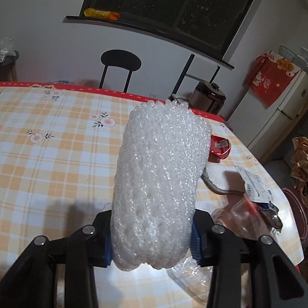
I'd like the distance from the camera to the checked tablecloth seen at x=25, y=157. In millimeters, please. Leave out the unit. -> 246
How far is the white bubble-wrap roll seen at x=158, y=184 from me, looking through this camera? In millimeters, please. Leave out the unit. -> 89
Measure the white bubble-wrap roll seen at x=158, y=184 to the checked tablecloth seen at x=25, y=157, straight line. In millimeters, please. Leave out the unit. -> 289
Report the depth value at pixel x=251, y=138. In millimeters, please. Leave out the unit. -> 1564
If I'm looking through this camera, how far away is pixel x=168, y=139? In millimeters, please. Leave out the unit. -> 101
